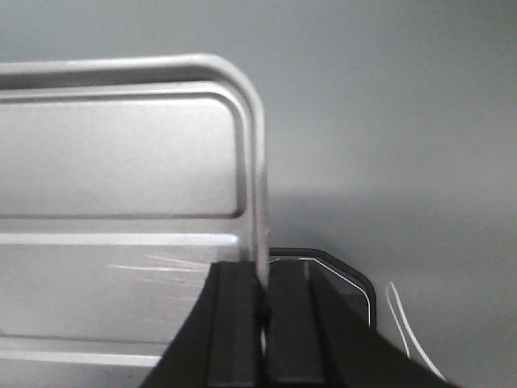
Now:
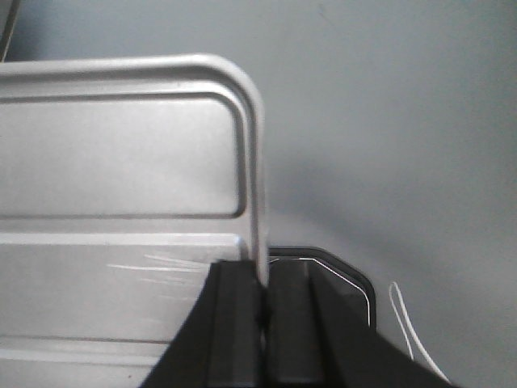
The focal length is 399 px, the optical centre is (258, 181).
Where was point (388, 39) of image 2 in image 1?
[389, 41]
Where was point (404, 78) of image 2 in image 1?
[404, 80]
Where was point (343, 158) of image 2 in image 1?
[343, 159]
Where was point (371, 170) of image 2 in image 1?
[371, 171]
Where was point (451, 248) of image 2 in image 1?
[450, 249]
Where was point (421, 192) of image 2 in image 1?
[420, 194]
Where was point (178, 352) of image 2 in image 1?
on the gripper
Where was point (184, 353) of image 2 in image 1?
on the gripper
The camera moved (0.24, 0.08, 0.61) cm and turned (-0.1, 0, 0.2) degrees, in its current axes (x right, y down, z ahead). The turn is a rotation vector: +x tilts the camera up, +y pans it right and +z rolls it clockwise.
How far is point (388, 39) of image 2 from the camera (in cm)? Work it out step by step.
Same point in image 1: (389, 41)
Lens distortion: small
Without the rotation = (389, 41) rotated by (0.1, 0, -0.2) degrees = (389, 40)
Parallax in x = 389 − 388 = 1 px, too small to triangulate
Depth by eye ≈ 93.7 cm
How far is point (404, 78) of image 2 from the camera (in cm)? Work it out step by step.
Same point in image 1: (404, 80)
Lens distortion: small
Without the rotation = (404, 80) rotated by (0.1, 0, -0.2) degrees = (404, 79)
Parallax in y = 79 − 78 = 1 px, too small to triangulate
Depth by eye ≈ 91.2 cm
